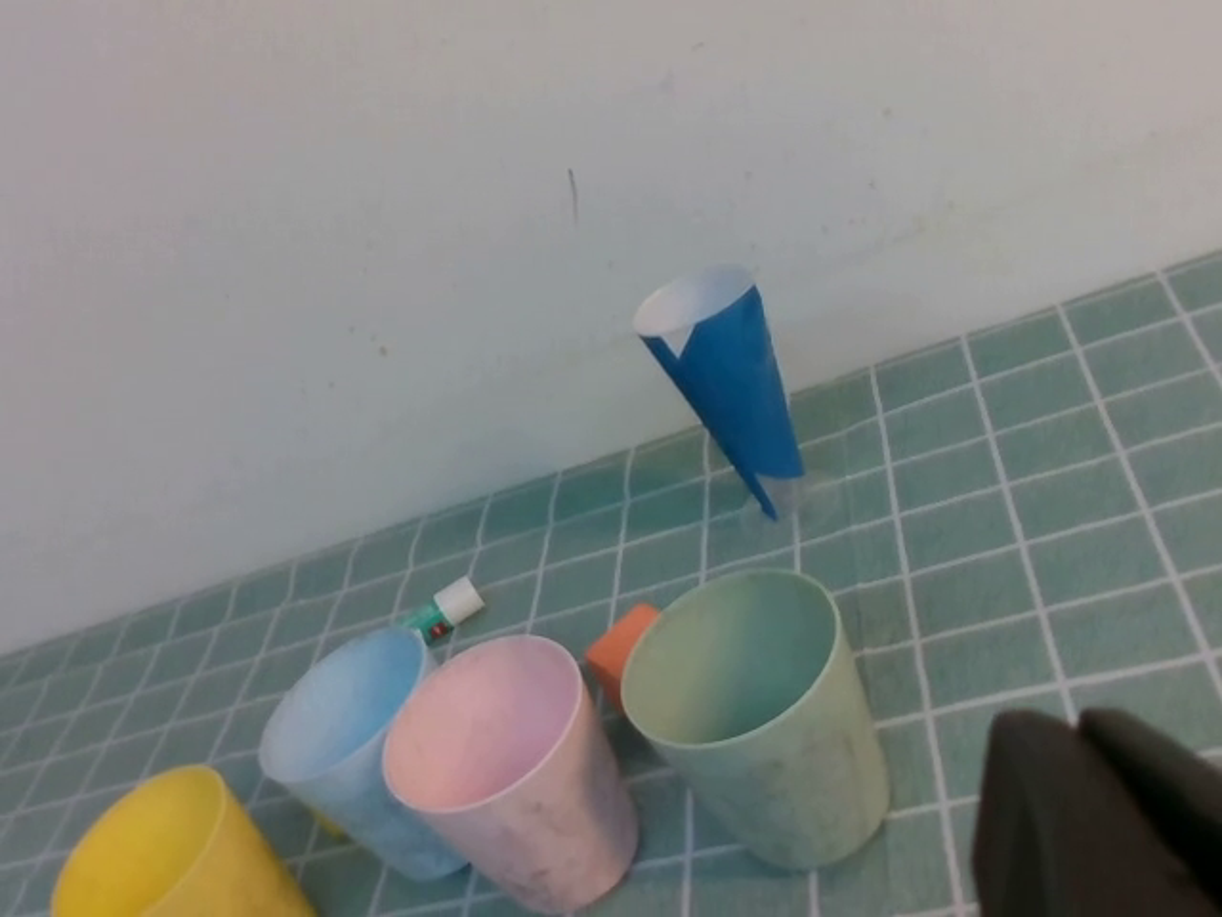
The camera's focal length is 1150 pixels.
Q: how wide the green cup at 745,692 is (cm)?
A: 6.8
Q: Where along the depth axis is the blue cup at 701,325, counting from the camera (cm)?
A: 46.8
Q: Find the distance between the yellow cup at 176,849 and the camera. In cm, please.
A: 44.8
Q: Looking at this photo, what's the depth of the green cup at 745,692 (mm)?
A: 418
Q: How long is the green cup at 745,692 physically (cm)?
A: 9.9
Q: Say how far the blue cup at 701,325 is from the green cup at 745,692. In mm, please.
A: 149
